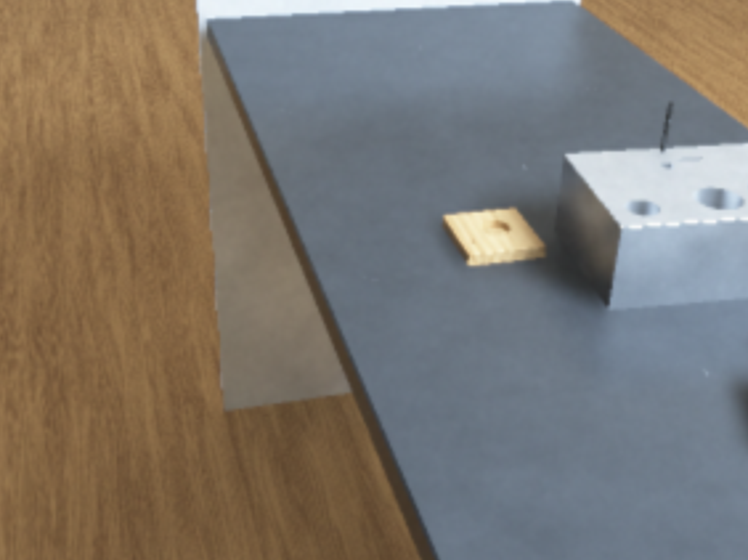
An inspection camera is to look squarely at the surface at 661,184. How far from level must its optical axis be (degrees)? 90 deg
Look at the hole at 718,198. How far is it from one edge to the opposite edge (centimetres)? 4.2 cm
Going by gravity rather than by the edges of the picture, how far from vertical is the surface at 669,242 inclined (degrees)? 0 deg
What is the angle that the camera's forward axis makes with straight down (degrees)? 59 deg
